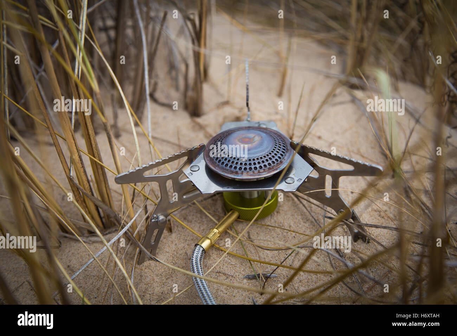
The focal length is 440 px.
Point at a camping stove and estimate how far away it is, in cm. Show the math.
Pixel: (248, 175)
Edges: (116, 181), (381, 170)
Apparent size = sqrt((381 - 116)**2 + (181 - 170)**2) = 265 px
Real size ~ 15.9 cm
Depth = focal length * real size / apparent size = 440 * 15.9 / 265 = 26.4 cm
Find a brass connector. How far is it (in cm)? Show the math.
Pixel: (218, 230)
Edges: (202, 246), (237, 211)
Apparent size = sqrt((237 - 202)**2 + (246 - 211)**2) = 49 px
Real size ~ 3.0 cm
Depth = focal length * real size / apparent size = 440 * 3.0 / 49 = 26.9 cm
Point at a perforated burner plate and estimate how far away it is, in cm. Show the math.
Pixel: (248, 153)
Edges: (203, 155), (293, 150)
Apparent size = sqrt((293 - 203)**2 + (155 - 150)**2) = 90 px
Real size ~ 5.4 cm
Depth = focal length * real size / apparent size = 440 * 5.4 / 90 = 26.4 cm
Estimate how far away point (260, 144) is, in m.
0.269
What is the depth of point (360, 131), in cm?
38.1
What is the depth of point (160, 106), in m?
0.410
